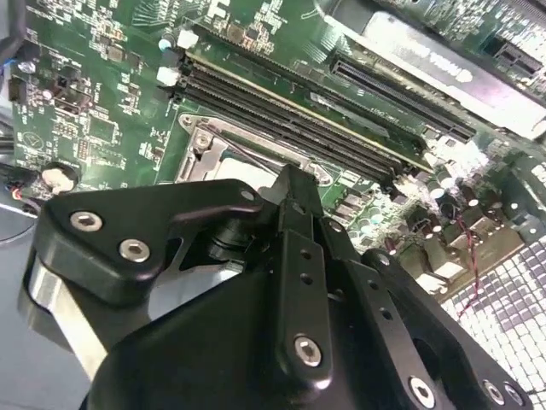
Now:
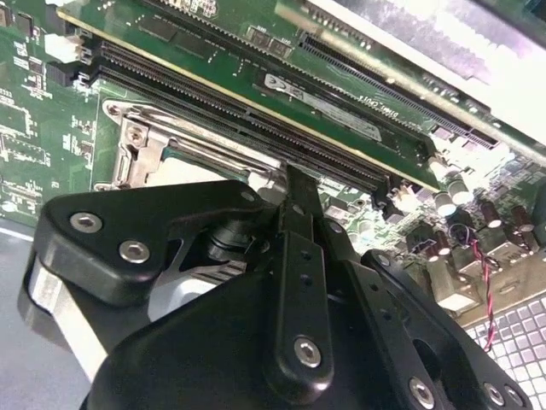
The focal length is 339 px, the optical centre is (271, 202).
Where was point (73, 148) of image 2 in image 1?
[147, 153]
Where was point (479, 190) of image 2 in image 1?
[460, 179]
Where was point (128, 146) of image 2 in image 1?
[194, 150]
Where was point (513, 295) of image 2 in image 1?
[491, 259]
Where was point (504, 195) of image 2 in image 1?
[478, 181]
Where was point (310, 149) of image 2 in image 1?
[334, 148]
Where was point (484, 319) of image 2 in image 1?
[471, 281]
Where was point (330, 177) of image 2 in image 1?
[349, 170]
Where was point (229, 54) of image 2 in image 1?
[283, 78]
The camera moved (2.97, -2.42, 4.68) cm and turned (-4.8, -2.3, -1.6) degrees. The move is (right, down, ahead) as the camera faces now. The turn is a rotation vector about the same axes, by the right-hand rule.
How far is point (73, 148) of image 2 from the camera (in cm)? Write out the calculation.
Match in image 1: (147, 153)
Lens distortion: small
With the camera's turn undone = (147, 153) rotated by (4.8, 2.3, 1.6) degrees = (162, 121)
Disparity in x = 162 - 73 = 89 px
Pixels from centre = 162 - 271 = -109 px
Depth = (focal length * move right - pixels from centre * move ahead) / disparity = (339 * 2.97 - (-109) * 4.68) / 89 = (1006.83 - (-510.12)) / 89 = 1516.95 / 89 = 17.0 cm
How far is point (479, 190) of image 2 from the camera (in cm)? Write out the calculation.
Match in image 1: (460, 179)
Lens distortion: small
With the camera's turn undone = (460, 179) rotated by (4.8, 2.3, 1.6) degrees = (481, 155)
Disparity in y = 155 - 190 = -35 px
Pixels from centre = 155 - 202 = -47 px
Depth = (focal length * move down - pixels from centre * move ahead) / disparity = (339 * (-2.42) - (-47) * 4.68) / (-35) = (-820.38 - (-219.96)) / (-35) = -600.42 / (-35) = 17.2 cm
